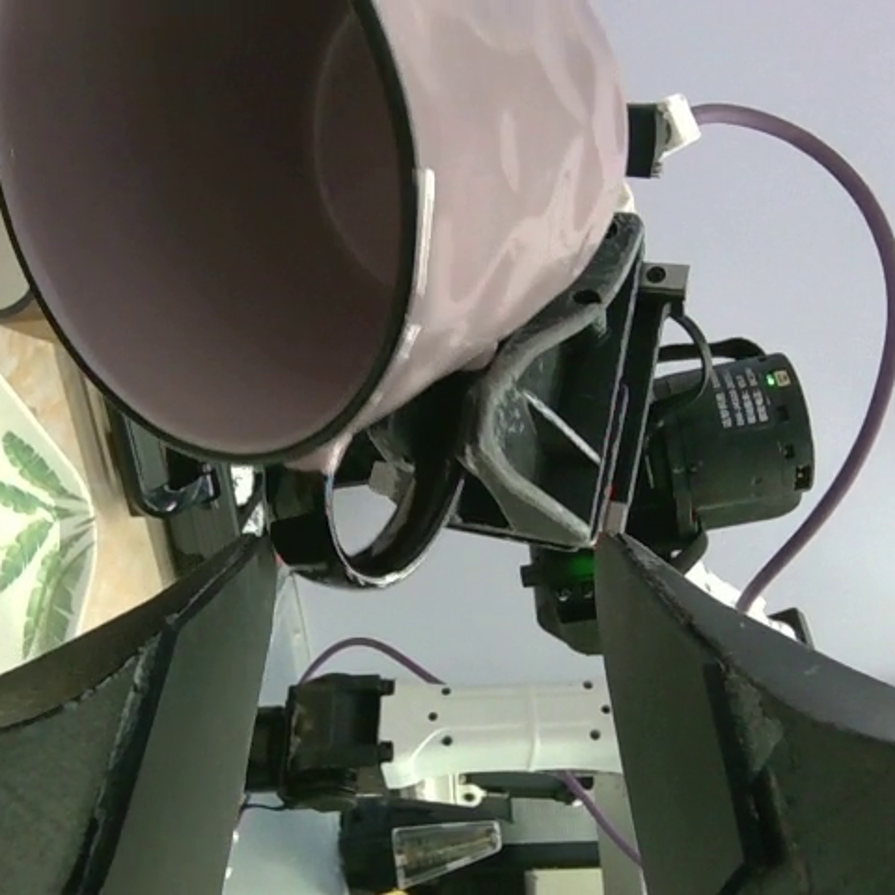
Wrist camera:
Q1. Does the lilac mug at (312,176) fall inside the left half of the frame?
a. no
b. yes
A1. b

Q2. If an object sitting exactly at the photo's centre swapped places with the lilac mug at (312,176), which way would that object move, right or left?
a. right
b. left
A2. b

